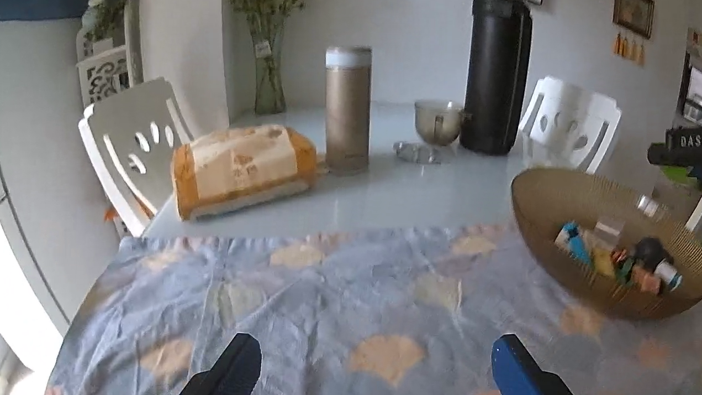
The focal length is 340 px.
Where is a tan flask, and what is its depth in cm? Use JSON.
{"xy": [348, 109], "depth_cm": 47.5}
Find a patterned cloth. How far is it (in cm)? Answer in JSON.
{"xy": [321, 296], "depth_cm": 29.7}
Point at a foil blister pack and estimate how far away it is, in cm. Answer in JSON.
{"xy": [418, 151], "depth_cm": 61.8}
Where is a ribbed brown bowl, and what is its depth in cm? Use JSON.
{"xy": [553, 203], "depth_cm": 40.2}
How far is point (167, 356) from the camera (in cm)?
22.7
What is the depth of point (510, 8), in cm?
46.8
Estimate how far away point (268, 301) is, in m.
0.288
